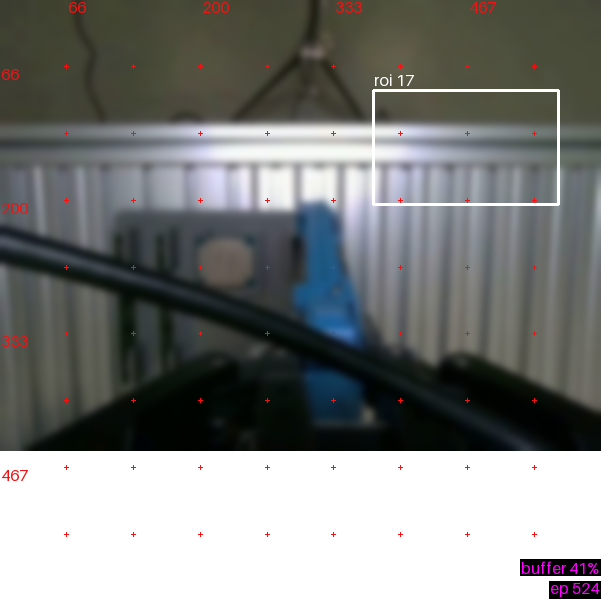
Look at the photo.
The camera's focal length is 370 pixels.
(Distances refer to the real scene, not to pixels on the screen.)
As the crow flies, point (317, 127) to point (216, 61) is 0.969 meters.
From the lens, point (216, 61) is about 1.157 meters away.
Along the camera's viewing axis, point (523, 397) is 0.086 meters out.
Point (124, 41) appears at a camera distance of 1.149 meters.
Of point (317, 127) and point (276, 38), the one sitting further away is point (276, 38).
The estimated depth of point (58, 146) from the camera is 0.336 meters.
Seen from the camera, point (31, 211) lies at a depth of 0.341 meters.
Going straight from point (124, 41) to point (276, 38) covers 0.478 meters.
